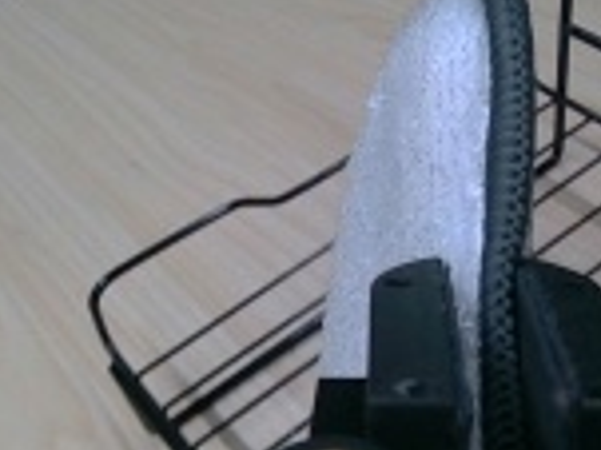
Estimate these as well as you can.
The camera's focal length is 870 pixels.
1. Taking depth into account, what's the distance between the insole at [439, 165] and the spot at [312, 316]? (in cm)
Around 19.0 centimetres
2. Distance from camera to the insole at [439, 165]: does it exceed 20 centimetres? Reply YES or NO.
NO
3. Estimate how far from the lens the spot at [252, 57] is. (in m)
Around 0.448 metres
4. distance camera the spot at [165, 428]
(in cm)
Around 24.5 centimetres
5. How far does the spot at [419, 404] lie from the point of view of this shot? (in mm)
Around 76 millimetres
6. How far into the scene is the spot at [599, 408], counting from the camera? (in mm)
Around 71 millimetres
